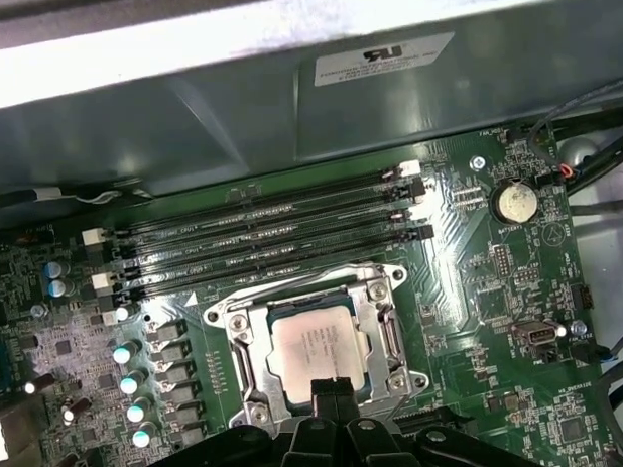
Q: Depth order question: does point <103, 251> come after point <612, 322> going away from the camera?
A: no
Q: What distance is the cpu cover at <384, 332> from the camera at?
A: 7.7 inches
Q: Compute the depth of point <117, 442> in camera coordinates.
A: 7.6 inches
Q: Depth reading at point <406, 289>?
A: 7.9 inches
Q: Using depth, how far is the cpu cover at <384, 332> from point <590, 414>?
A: 4.7 inches
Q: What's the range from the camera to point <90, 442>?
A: 7.6 inches
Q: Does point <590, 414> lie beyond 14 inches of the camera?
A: no
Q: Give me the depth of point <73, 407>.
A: 7.2 inches
